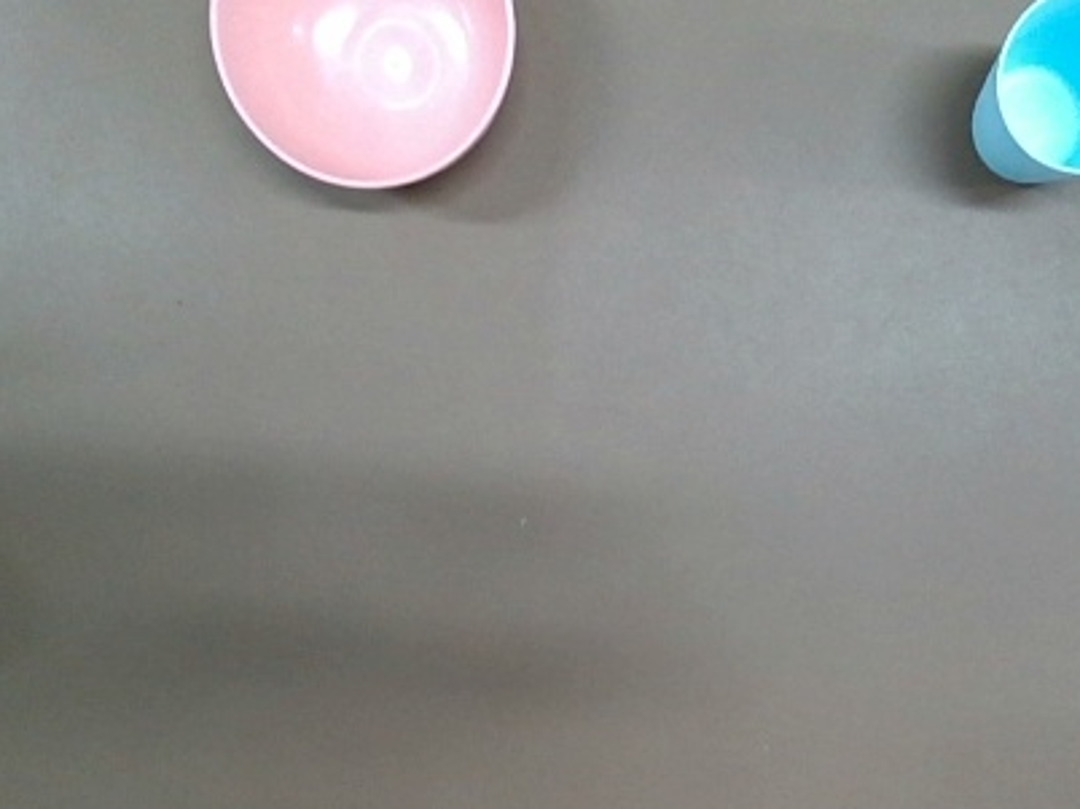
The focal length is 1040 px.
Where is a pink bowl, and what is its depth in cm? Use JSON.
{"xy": [366, 28], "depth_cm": 48.9}
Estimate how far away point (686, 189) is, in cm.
51.8
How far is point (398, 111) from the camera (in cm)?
49.7
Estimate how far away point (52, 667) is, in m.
0.564
